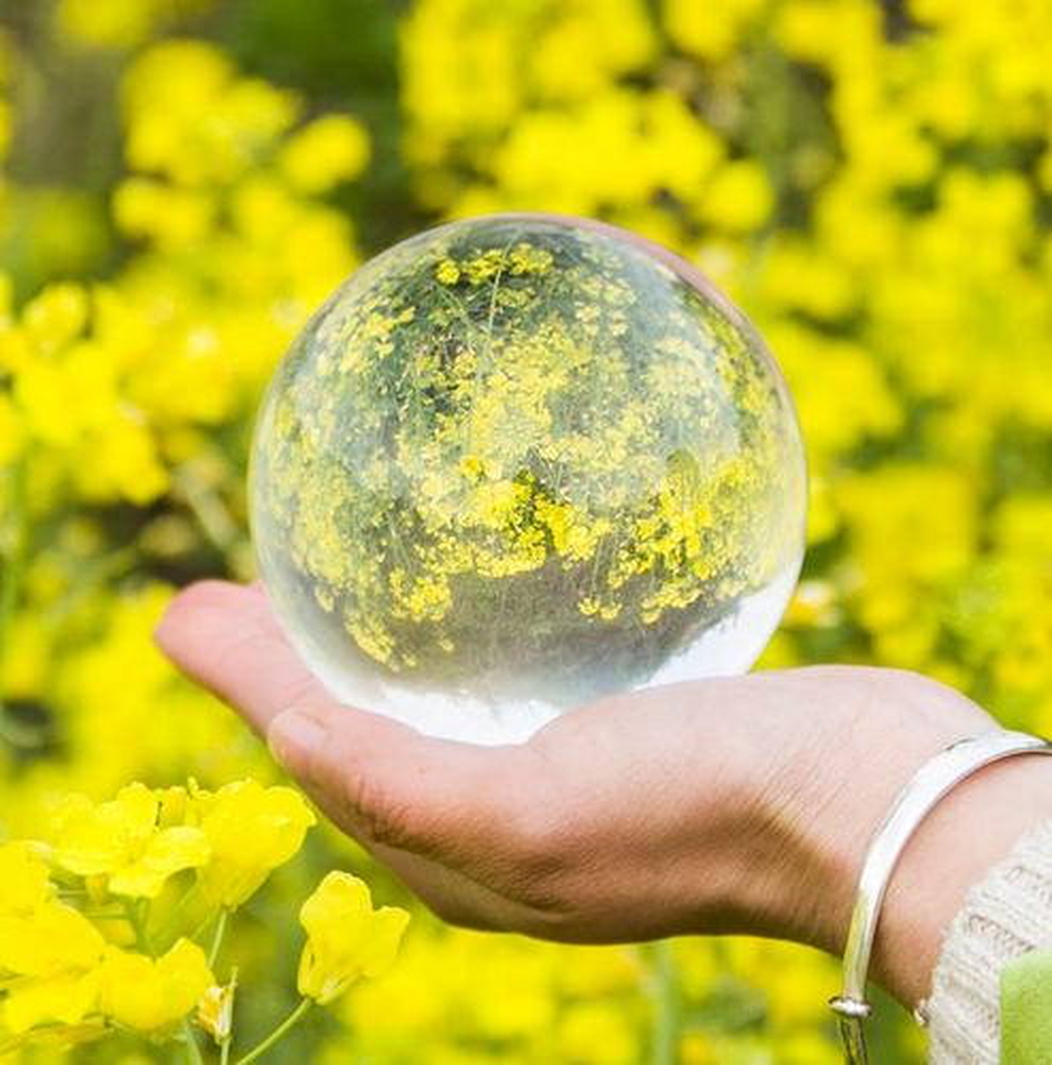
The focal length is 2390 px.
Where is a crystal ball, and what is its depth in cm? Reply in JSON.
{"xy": [524, 480], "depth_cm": 42.9}
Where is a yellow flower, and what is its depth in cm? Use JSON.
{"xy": [126, 842], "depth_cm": 34.9}
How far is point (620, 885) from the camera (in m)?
0.452
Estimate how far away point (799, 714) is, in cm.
45.4
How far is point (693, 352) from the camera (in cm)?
45.2
